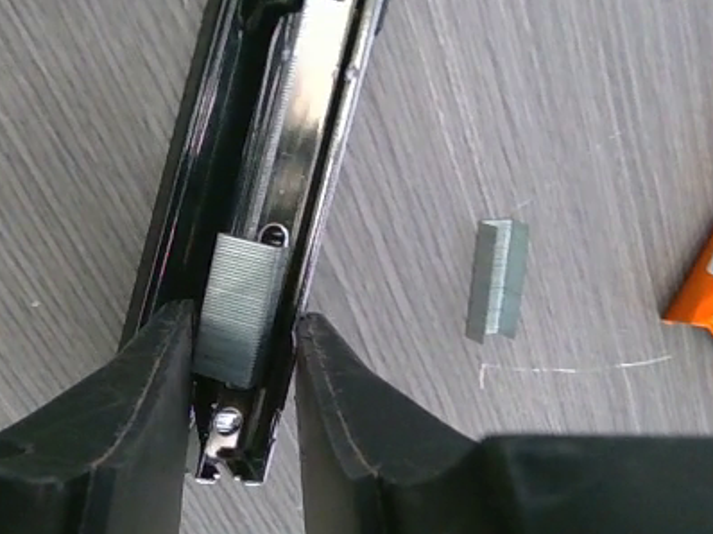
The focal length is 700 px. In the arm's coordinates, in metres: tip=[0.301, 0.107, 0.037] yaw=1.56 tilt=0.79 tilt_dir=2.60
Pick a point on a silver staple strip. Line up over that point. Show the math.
Silver staple strip: pixel (239, 309)
Spot straight below the gripper: (242, 322)
Error right in the picture ≈ -0.004 m
Error up in the picture ≈ 0.006 m
Picture right, in the arm's axes = (cos(yaw), sin(yaw)) = (cos(1.56), sin(1.56)) = (0.011, 1.000)
Picture up, in the arm's axes = (-sin(yaw), cos(yaw)) = (-1.000, 0.011)
Move = error right × picture right + error up × picture up = -0.004 × (0.011, 1.000) + 0.006 × (-1.000, 0.011) = (-0.006, -0.004) m
Target = tip + move = (0.301, 0.107) + (-0.006, -0.004) = (0.295, 0.103) m
Length of the move = √((-0.006)² + (-0.004)²) = 0.007 m
Lined up already (within 0.02 m)? 0.007 < 0.02, so yes
